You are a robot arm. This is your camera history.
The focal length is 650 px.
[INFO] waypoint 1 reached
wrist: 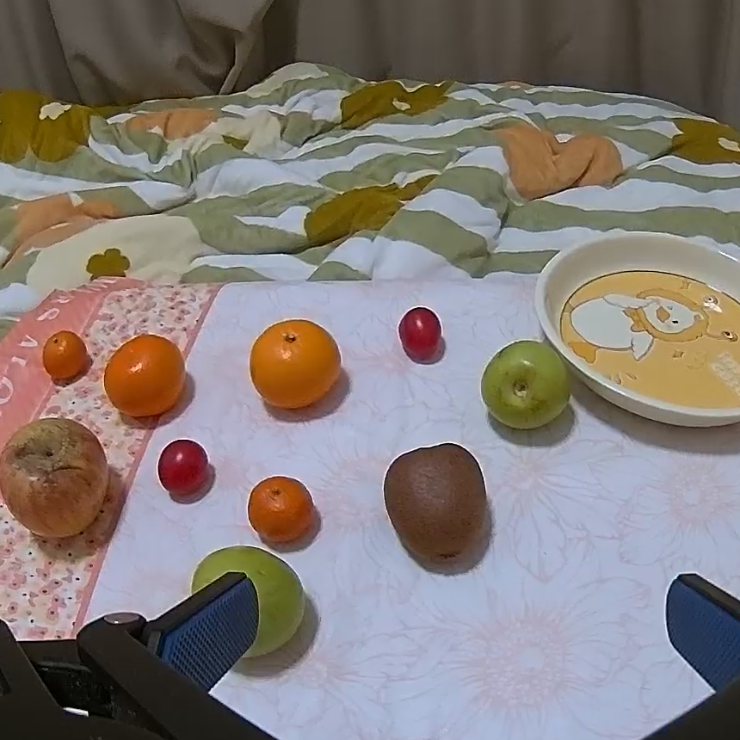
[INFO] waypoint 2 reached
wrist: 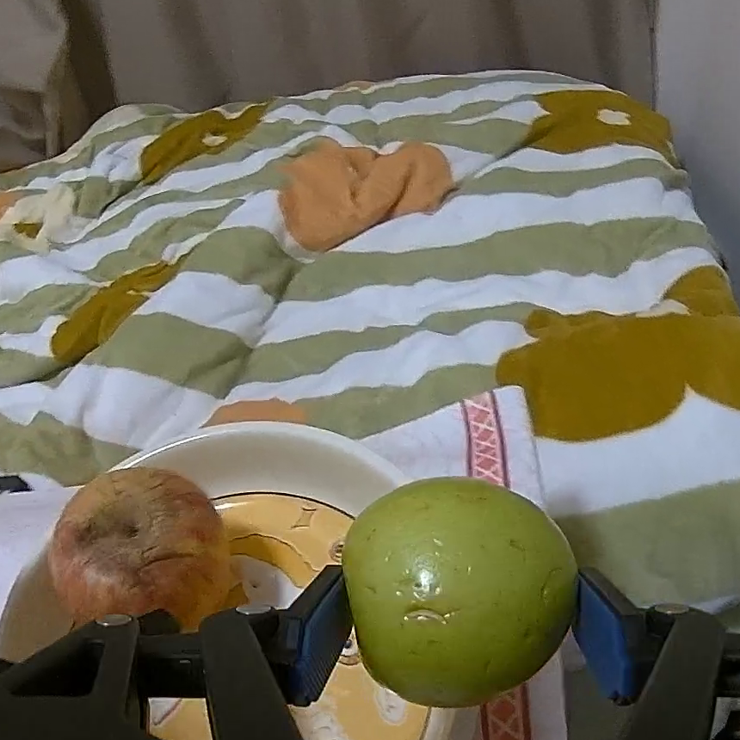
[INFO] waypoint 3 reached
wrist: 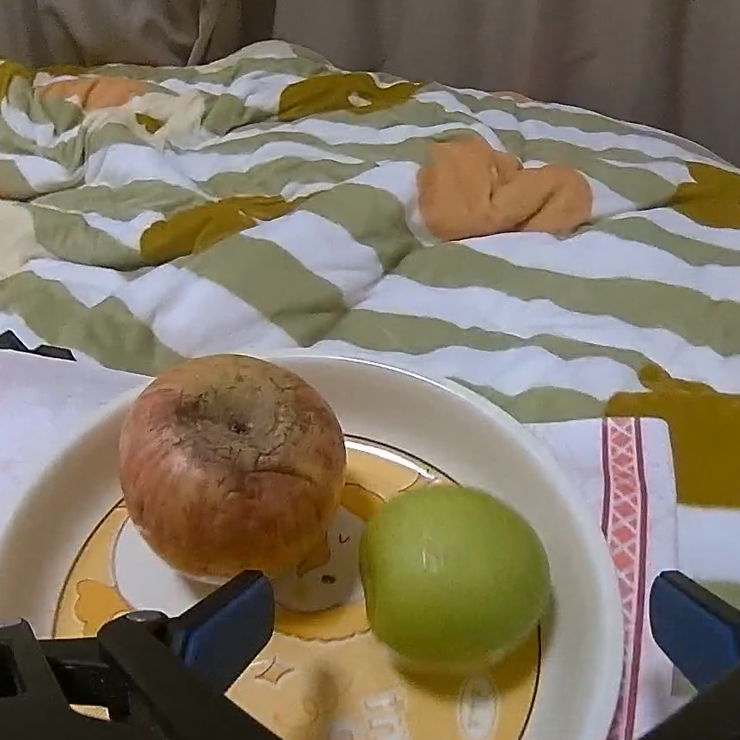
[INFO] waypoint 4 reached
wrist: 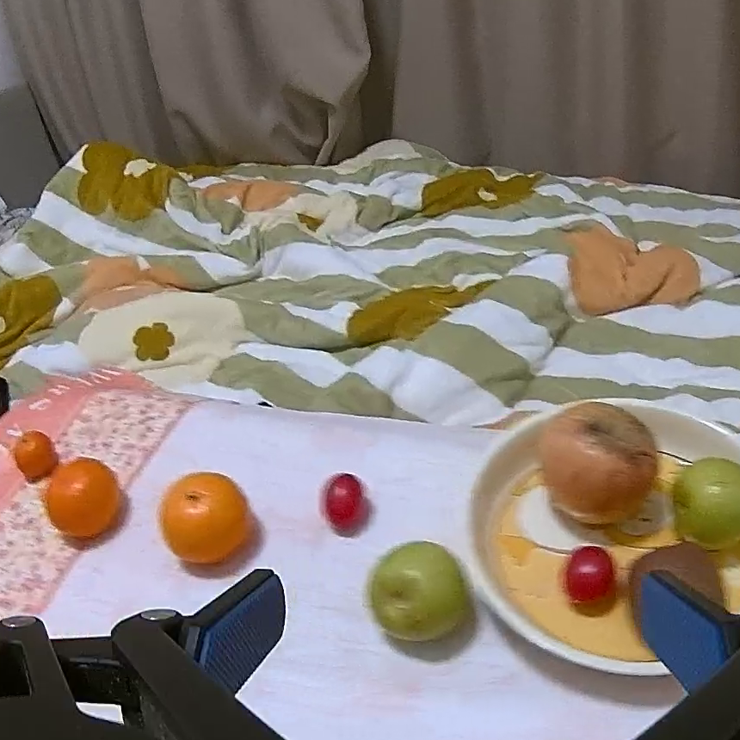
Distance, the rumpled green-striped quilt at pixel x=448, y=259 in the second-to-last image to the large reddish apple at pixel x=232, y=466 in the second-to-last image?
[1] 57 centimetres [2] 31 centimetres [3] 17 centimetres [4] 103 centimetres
1
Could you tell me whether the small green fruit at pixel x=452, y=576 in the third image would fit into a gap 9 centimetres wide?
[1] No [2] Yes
2
